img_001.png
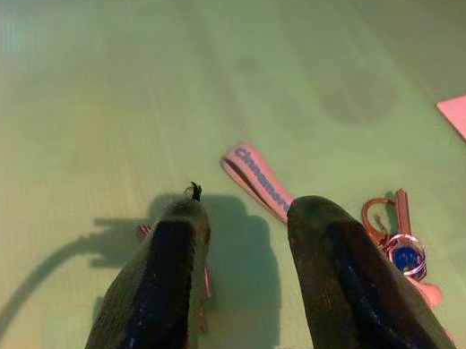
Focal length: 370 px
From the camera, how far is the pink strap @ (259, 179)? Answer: about 19.2 centimetres
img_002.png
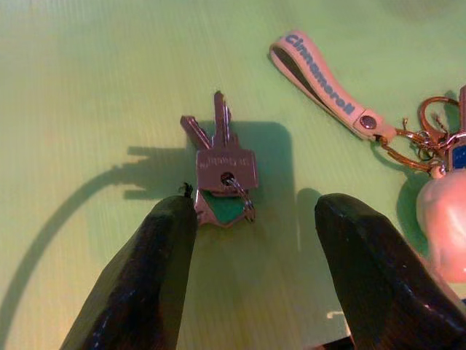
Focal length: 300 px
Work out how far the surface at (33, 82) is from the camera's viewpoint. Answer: about 14.8 centimetres
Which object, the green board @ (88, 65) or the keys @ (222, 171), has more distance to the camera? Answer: the green board
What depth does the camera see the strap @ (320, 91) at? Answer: about 14.4 centimetres
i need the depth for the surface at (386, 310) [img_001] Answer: about 6.1 centimetres
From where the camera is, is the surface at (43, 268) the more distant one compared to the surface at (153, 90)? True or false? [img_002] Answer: false
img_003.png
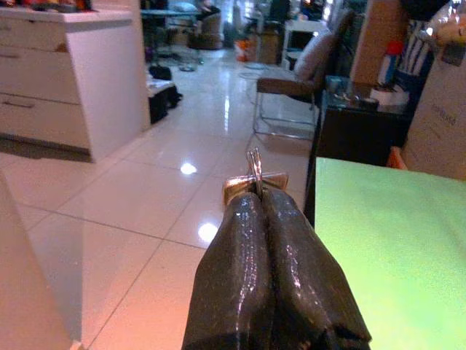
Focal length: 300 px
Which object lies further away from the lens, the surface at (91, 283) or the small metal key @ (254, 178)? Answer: the surface at (91, 283)
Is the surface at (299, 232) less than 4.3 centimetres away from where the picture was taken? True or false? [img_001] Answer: false
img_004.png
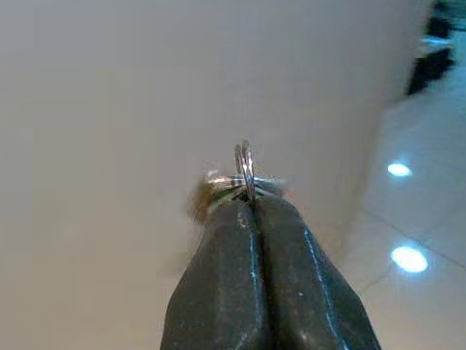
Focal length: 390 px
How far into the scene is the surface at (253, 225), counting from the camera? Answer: about 8.0 centimetres
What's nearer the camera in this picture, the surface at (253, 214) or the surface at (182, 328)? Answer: the surface at (182, 328)
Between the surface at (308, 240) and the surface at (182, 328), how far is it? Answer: about 2.8 centimetres
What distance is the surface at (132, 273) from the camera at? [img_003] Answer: about 92.4 centimetres
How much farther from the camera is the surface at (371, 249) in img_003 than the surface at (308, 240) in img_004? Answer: 33.6 centimetres
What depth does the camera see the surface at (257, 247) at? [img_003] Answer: about 6.6 centimetres
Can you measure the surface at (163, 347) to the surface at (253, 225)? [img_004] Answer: about 2.9 centimetres
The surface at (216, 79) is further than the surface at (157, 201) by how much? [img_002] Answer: about 2.3 centimetres
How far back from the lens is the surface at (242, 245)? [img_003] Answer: about 6.5 centimetres
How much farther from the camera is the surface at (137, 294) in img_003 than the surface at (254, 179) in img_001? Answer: 68.4 centimetres
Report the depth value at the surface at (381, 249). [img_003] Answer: about 41.1 centimetres
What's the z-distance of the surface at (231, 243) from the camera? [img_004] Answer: about 7.1 centimetres
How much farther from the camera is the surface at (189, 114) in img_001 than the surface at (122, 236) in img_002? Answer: 10.0 centimetres
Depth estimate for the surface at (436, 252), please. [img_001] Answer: about 19.9 centimetres
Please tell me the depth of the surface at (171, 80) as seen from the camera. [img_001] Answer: about 23.7 centimetres
